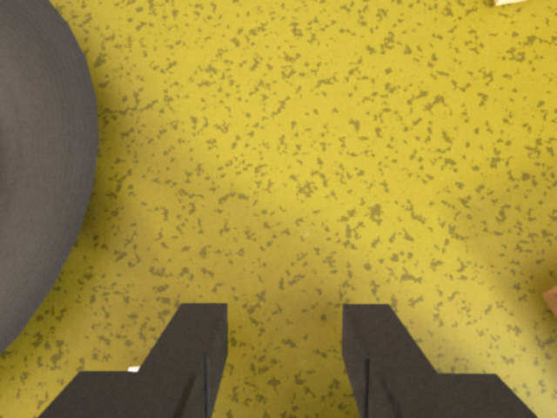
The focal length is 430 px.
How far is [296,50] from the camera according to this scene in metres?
0.185

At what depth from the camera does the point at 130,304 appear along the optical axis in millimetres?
160

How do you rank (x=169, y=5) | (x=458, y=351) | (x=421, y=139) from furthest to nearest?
(x=169, y=5)
(x=421, y=139)
(x=458, y=351)

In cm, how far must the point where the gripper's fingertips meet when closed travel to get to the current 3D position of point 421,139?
9.3

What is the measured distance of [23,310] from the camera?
146 millimetres

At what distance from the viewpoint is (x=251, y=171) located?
17.1cm

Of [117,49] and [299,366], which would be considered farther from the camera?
[117,49]

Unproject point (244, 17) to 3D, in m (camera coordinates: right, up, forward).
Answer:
(-0.015, 0.084, 0.191)

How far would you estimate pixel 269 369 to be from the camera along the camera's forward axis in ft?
0.497

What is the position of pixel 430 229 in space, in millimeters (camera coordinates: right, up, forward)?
(57, -8, 162)

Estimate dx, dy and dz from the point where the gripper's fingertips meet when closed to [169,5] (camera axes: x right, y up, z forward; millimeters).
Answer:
(-51, 129, 59)

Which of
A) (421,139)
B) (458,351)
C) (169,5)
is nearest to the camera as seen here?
(458,351)

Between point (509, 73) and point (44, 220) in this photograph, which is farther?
point (509, 73)

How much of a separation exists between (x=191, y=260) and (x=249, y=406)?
0.055 metres

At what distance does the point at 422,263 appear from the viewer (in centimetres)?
15.9

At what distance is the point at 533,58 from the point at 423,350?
0.128 m

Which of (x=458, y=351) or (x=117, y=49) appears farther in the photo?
(x=117, y=49)

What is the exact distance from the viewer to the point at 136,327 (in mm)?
157

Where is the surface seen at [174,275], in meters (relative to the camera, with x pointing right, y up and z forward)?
(-0.039, -0.025, 0.162)

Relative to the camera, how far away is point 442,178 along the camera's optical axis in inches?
6.58

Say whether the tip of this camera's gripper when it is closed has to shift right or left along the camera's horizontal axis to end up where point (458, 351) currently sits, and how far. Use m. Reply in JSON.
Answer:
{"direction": "right", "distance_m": 0.061}

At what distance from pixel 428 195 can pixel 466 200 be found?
0.57 inches

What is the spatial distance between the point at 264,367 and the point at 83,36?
0.528 feet

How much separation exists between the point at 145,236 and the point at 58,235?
0.098 ft

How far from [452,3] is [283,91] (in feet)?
0.278

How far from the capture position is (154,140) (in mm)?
177
